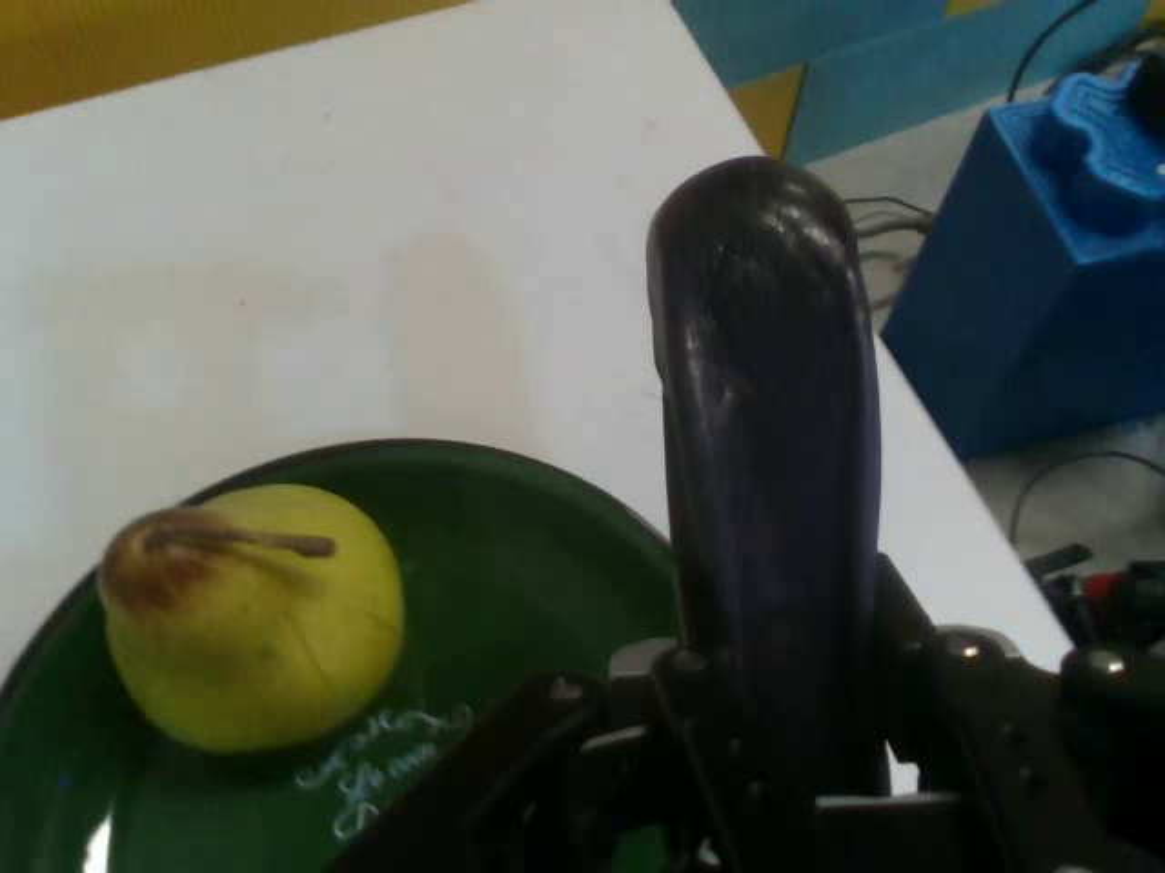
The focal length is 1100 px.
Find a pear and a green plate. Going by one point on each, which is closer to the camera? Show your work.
Pear: pixel (257, 610), depth ≈ 27.8 cm
Green plate: pixel (530, 566), depth ≈ 35.6 cm
Compare the depths: 27.8 < 35.6
Answer: pear
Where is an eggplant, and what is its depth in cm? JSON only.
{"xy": [774, 473], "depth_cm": 16.2}
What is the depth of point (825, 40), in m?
1.044
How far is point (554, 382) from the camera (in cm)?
40.6
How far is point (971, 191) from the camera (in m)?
0.876
